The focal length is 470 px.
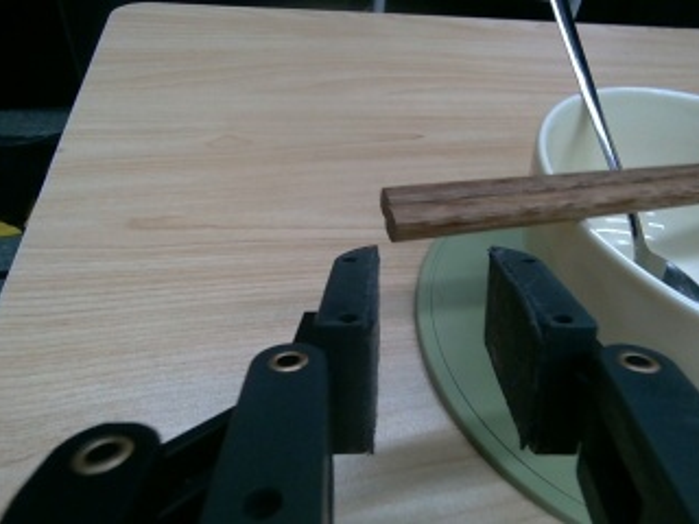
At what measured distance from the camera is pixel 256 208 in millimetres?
212

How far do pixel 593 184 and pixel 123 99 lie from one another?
249 mm

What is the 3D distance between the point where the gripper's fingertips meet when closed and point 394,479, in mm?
64

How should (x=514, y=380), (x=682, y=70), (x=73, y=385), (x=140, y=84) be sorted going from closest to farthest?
(x=514, y=380) < (x=73, y=385) < (x=140, y=84) < (x=682, y=70)

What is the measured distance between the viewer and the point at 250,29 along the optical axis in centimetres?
33.2

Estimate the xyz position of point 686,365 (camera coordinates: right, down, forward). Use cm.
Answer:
(8.2, 2.5, 10.9)

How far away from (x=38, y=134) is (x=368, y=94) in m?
1.44

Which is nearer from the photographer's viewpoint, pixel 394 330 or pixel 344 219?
pixel 394 330

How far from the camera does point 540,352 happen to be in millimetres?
73

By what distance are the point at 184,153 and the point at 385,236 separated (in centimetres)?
10.7

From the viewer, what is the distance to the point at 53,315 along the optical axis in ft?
0.55

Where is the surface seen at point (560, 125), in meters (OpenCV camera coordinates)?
(0.072, -0.046, 0.155)

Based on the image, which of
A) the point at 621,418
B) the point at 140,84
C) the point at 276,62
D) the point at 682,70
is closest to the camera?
the point at 621,418

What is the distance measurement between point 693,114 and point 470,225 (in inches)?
5.76

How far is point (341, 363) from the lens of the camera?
0.08 meters

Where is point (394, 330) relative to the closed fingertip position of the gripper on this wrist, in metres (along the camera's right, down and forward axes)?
(-0.002, 0.019, 0.062)

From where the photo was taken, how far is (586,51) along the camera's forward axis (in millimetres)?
366

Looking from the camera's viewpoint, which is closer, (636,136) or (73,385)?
(73,385)

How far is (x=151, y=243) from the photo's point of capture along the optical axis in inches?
7.63

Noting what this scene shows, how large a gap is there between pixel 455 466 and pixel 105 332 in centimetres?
12.3

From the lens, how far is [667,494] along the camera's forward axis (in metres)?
0.05

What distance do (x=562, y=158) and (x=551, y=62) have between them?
224 millimetres

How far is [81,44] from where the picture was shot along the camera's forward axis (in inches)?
55.27

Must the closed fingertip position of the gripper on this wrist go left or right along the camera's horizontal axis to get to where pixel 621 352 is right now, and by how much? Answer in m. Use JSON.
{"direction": "right", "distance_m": 0.022}

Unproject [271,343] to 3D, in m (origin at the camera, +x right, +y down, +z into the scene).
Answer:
(-0.026, 0.028, 0.166)

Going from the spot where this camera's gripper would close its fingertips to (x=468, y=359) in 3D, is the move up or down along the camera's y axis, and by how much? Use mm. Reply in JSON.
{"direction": "down", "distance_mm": 27}

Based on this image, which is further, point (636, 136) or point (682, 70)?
point (682, 70)
